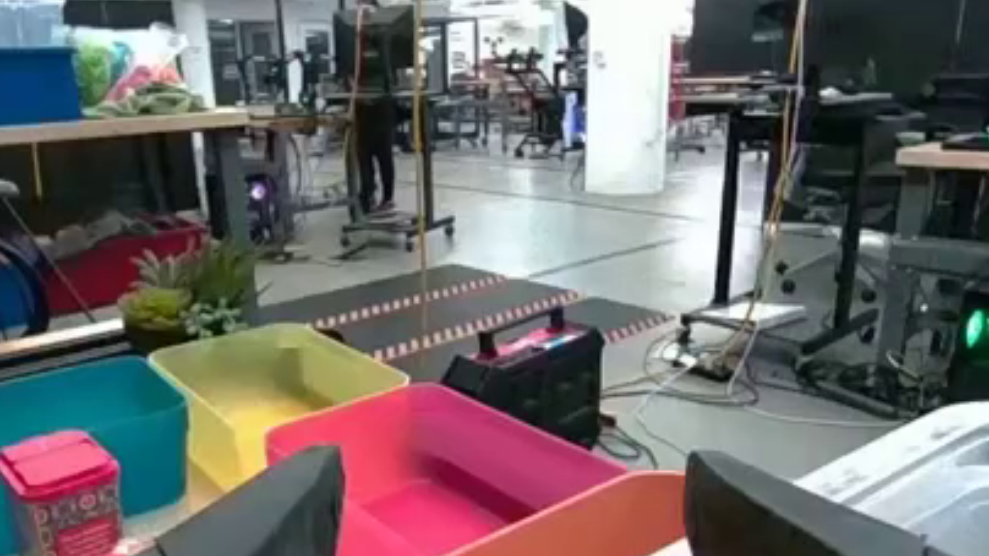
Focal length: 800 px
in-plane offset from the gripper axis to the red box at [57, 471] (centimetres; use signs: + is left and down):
(19.6, 13.7)
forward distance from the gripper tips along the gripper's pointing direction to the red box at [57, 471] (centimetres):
24.1
